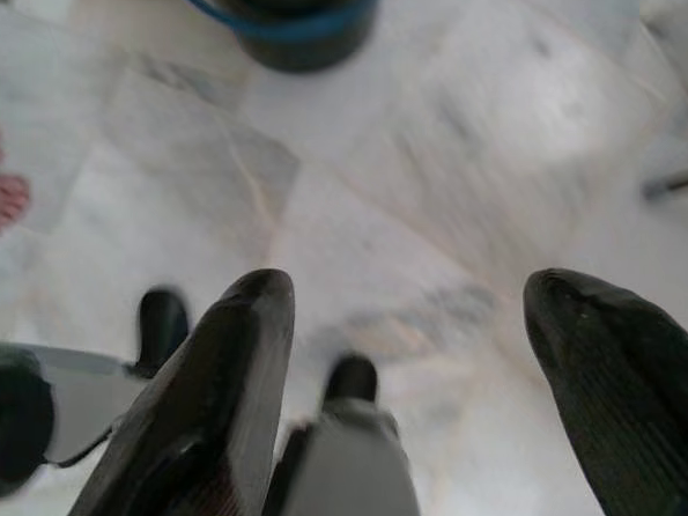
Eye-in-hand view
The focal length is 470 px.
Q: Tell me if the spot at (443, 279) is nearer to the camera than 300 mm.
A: nope
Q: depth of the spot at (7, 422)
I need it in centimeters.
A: 30.6
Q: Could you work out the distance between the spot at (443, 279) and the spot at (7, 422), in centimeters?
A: 49.7
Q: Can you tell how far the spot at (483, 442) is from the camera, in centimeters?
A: 61.8
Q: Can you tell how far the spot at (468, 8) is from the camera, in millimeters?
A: 689
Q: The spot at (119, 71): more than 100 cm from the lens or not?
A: nope
